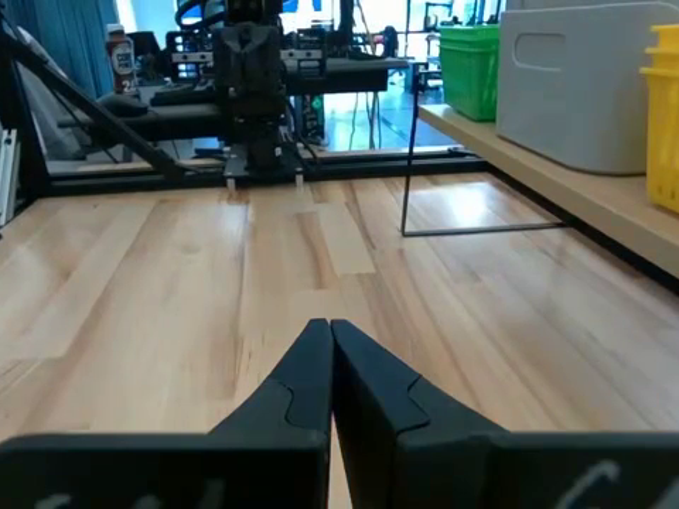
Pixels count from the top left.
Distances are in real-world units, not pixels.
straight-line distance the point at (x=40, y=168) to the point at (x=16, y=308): 0.36 meters
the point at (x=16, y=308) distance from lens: 0.40 meters
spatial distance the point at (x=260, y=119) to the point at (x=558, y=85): 0.49 meters
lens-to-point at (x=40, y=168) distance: 0.67 meters
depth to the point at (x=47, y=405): 0.30 meters
